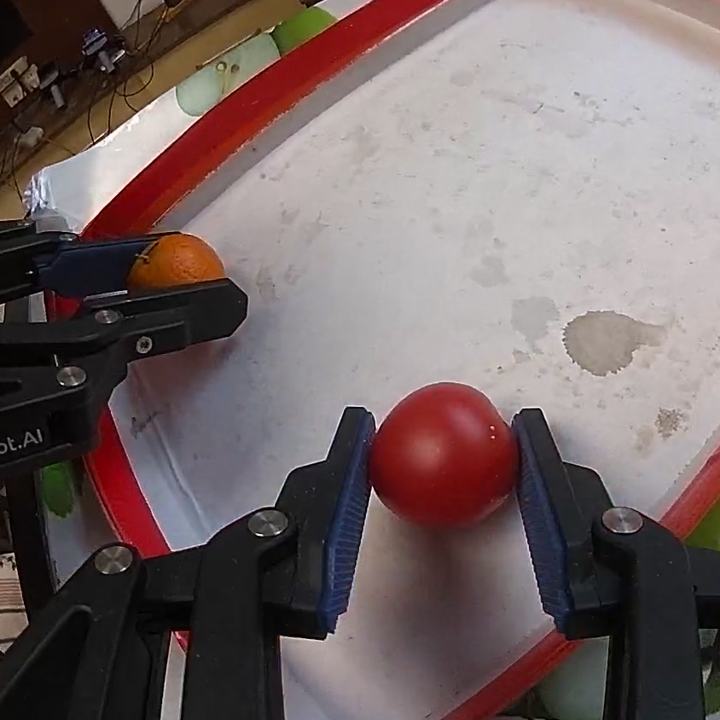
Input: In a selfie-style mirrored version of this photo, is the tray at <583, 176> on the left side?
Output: Yes
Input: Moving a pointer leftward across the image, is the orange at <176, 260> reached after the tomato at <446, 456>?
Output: Yes
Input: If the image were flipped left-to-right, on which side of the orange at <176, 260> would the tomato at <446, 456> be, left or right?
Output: Left
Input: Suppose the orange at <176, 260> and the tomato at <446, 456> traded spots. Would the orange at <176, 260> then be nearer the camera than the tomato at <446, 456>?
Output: Yes
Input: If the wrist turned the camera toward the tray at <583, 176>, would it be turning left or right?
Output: Right
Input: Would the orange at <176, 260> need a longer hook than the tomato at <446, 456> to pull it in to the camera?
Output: Yes
